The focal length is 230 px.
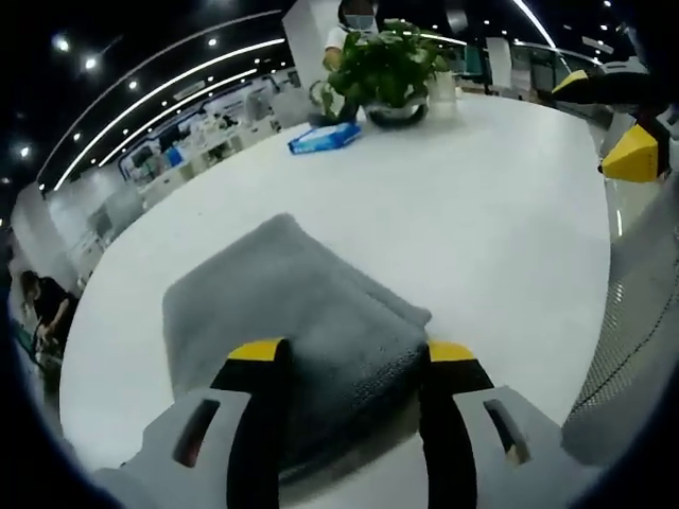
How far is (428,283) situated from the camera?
18.9cm

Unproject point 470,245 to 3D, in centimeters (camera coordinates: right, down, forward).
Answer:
(12.6, -0.3, 20.8)

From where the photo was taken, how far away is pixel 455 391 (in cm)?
6.6

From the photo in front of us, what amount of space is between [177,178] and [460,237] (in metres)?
2.791

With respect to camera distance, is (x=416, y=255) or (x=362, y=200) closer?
(x=416, y=255)

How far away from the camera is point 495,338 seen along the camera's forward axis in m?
0.132

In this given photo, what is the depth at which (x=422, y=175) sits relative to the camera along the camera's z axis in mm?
344

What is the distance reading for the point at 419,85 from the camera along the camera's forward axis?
0.420 metres

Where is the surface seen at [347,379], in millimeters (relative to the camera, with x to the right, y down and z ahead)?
(0, 66, 100)

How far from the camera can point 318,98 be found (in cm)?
54.9

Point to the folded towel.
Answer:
[281,302]

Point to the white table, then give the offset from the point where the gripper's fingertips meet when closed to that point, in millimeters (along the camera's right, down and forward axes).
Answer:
(477, 212), offset (162, -95, 118)

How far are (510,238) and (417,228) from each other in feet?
0.362

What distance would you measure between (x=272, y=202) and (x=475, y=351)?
388mm

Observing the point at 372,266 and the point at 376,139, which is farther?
the point at 376,139

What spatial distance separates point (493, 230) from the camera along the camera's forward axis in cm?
21.3

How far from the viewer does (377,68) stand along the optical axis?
1.336ft

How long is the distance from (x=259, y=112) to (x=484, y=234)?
12.475 feet

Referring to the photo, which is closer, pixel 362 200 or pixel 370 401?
pixel 370 401
